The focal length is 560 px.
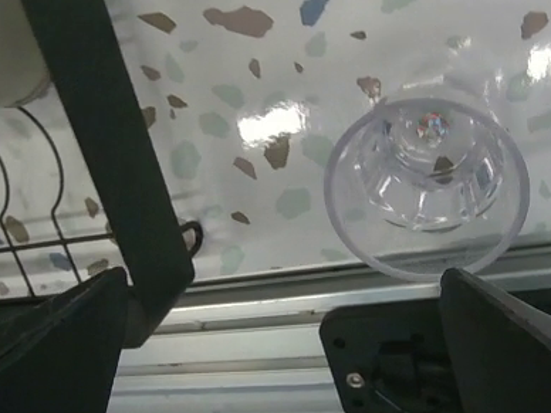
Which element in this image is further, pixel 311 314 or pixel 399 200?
pixel 311 314

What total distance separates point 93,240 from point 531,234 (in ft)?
0.756

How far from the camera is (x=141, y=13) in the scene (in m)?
0.255

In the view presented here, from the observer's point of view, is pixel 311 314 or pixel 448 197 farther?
pixel 311 314

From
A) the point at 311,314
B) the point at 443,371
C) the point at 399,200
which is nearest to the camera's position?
the point at 399,200

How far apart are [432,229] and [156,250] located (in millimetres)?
126

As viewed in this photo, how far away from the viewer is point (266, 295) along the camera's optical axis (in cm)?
30.3

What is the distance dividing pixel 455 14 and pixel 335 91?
57mm

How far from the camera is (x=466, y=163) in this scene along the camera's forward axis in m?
0.240

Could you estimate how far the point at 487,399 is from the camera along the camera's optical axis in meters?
0.112

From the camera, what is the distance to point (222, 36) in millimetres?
249

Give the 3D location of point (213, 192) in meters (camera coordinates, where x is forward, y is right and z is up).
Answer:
(0.285, -0.031, 0.007)

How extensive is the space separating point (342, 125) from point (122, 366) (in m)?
0.218

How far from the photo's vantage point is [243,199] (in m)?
0.281

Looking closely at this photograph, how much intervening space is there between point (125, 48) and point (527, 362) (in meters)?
0.229

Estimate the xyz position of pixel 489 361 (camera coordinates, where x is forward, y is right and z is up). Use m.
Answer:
(0.112, 0.044, -0.032)

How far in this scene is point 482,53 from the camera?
8.65 inches

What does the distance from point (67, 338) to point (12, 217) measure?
25.2cm

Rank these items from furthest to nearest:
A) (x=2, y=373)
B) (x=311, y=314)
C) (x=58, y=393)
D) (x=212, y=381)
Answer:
1. (x=212, y=381)
2. (x=311, y=314)
3. (x=58, y=393)
4. (x=2, y=373)

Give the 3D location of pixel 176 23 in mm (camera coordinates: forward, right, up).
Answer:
(252, -44, 82)

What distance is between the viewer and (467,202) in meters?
0.247

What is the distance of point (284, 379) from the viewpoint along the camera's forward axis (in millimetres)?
320

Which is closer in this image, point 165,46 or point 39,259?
point 165,46
